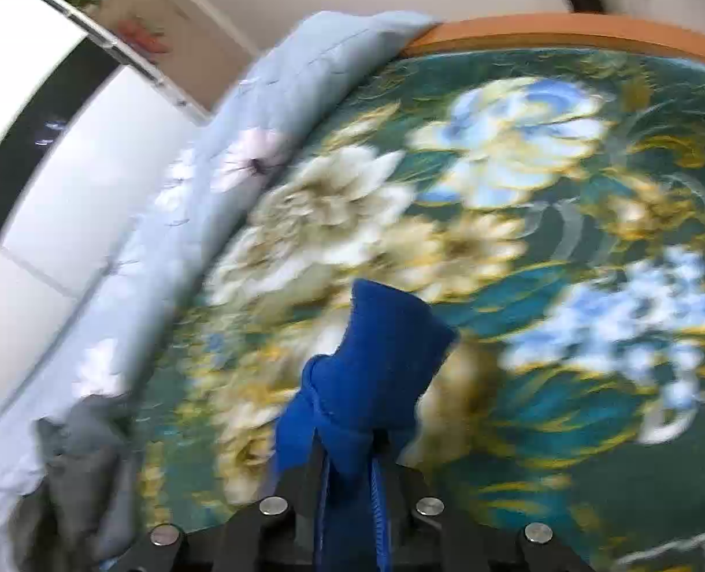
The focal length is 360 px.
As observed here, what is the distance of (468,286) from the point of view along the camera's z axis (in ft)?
0.727

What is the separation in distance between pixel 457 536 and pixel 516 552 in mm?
15

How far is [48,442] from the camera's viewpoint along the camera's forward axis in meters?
0.370

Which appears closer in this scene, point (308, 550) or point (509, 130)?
point (308, 550)

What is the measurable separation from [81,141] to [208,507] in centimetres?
155.9

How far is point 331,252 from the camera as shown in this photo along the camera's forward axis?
0.328 m

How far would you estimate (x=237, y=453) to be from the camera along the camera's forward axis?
0.260 metres

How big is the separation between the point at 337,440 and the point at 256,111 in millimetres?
549

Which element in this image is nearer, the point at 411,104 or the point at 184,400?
the point at 184,400

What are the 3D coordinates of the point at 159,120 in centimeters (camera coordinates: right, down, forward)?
(-81.3, -75.3, 126.9)

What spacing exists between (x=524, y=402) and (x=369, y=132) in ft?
1.187

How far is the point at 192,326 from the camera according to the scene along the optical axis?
0.428 metres

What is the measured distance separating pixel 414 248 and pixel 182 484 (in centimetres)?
30.8

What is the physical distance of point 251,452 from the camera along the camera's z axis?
0.826ft

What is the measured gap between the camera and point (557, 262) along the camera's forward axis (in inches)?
7.50

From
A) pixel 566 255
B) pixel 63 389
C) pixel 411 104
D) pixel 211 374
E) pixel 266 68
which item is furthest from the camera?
pixel 63 389

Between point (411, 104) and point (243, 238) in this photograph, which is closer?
point (411, 104)

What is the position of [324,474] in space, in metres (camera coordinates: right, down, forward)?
(-0.008, 0.050, 0.086)

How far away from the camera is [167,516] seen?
0.273m

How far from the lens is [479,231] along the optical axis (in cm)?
23.9

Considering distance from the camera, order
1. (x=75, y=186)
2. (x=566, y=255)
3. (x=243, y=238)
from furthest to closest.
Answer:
(x=75, y=186) > (x=243, y=238) > (x=566, y=255)

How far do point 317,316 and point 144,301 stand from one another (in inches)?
12.18

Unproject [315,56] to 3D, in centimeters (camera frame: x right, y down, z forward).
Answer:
(-5.7, -38.5, 50.0)
